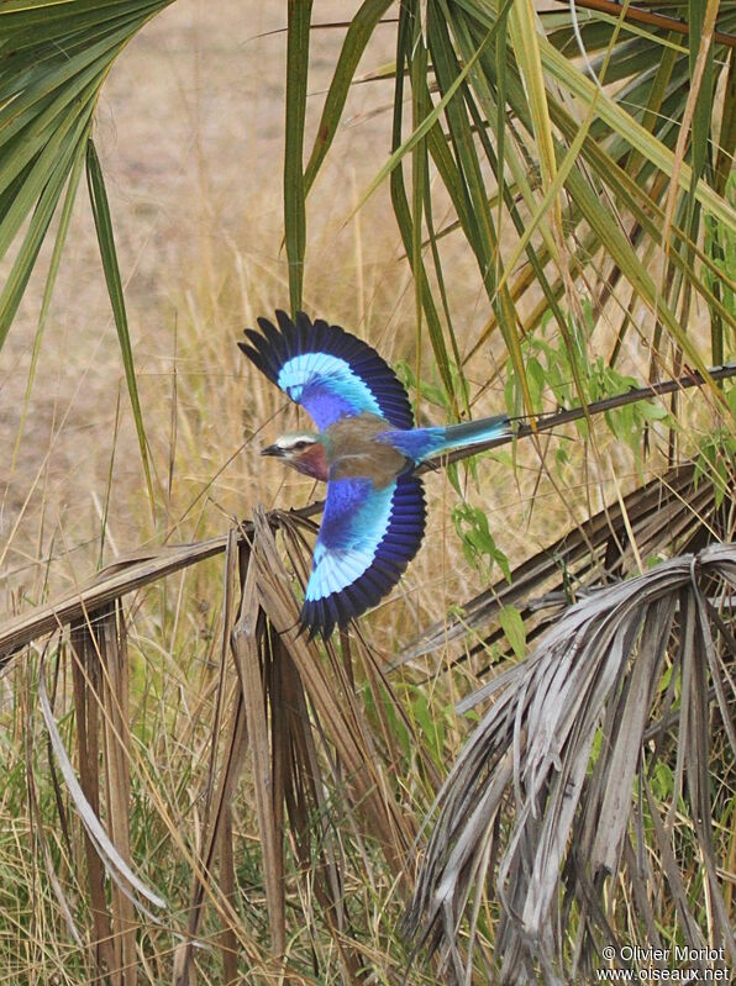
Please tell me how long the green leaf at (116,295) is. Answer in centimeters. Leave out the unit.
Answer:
42.3
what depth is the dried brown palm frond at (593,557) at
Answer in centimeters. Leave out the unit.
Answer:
273.9
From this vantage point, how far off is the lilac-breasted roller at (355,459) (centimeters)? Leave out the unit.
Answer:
266.5
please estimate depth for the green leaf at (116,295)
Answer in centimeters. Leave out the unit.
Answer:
242.5
